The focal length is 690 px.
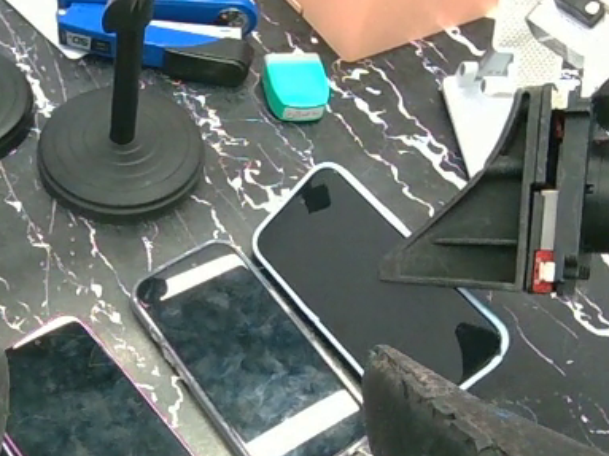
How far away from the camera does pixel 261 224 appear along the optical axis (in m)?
0.434

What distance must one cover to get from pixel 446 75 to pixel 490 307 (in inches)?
8.36

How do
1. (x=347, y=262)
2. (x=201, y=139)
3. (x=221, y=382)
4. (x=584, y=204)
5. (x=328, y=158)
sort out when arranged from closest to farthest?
1. (x=584, y=204)
2. (x=221, y=382)
3. (x=347, y=262)
4. (x=201, y=139)
5. (x=328, y=158)

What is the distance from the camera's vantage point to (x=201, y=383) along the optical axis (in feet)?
1.214

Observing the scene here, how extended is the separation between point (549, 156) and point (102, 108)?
0.278 metres

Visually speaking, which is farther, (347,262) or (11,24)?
(11,24)

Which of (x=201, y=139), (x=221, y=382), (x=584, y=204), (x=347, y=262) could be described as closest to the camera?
(x=584, y=204)

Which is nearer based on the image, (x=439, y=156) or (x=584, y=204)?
(x=584, y=204)

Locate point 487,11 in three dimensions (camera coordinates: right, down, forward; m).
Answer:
(0.153, -0.184, 0.632)

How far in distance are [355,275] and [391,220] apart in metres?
0.055

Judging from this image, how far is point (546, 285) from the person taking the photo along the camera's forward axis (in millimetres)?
343

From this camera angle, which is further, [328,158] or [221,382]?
[328,158]

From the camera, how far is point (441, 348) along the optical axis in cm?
41.6

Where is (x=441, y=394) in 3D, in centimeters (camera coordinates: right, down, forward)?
(2.1, 2.7, 11.2)

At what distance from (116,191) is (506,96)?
269 mm

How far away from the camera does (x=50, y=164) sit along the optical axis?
16.79 inches

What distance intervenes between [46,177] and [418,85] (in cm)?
29.8

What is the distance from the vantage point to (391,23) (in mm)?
559

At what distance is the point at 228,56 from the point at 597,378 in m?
0.322

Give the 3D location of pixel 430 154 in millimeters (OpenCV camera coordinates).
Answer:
(88, -52, 523)

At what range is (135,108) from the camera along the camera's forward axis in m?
0.424

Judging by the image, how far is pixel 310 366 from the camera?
0.391 meters

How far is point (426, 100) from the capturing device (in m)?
0.557
